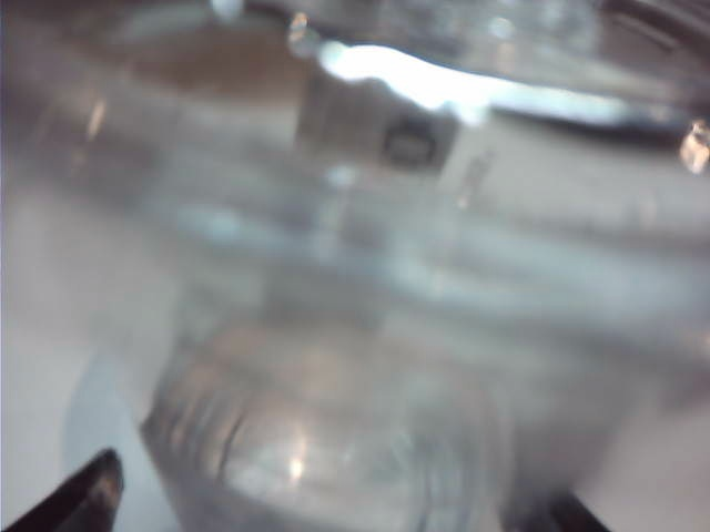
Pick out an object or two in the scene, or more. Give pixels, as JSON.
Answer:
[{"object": "blurred coffee cup", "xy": [366, 334]}]

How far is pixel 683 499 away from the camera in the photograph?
14.6cm
